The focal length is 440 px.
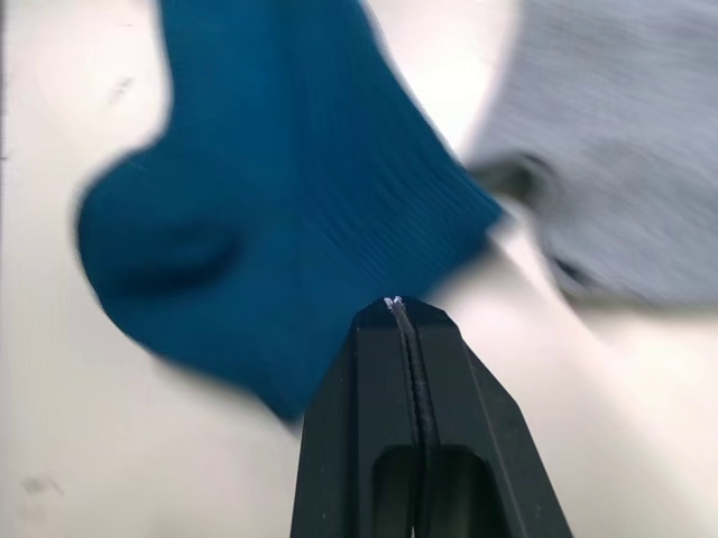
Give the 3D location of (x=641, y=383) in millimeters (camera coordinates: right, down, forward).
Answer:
(60, 25, 93)

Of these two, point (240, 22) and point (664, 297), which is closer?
point (664, 297)

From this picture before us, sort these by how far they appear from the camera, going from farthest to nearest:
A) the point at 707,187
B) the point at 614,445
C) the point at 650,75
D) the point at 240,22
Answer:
the point at 240,22 → the point at 650,75 → the point at 707,187 → the point at 614,445

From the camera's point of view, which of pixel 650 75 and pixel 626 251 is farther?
pixel 650 75

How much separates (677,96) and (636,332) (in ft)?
0.25

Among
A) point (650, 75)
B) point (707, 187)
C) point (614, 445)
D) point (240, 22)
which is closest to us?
point (614, 445)

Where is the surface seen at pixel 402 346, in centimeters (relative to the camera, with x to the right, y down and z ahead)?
(0.7, 1.3, 7.2)

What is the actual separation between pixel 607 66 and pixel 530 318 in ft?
0.29

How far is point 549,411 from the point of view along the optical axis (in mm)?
91

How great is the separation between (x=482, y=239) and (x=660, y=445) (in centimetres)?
5.5

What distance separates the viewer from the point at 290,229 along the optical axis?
110mm

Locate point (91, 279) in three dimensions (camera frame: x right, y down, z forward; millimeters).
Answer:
(-69, 3, 112)

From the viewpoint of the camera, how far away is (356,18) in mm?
144

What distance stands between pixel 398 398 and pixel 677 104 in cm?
12.3

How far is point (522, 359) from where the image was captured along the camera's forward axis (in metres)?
0.10

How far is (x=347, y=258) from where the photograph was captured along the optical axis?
10.4cm

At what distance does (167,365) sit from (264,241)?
37mm

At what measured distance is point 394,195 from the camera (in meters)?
0.11

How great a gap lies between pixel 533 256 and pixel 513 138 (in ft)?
0.11

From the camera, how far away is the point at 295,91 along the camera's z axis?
135 millimetres

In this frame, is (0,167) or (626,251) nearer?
(626,251)

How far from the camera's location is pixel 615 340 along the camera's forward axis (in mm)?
97

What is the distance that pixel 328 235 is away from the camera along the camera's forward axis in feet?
0.35
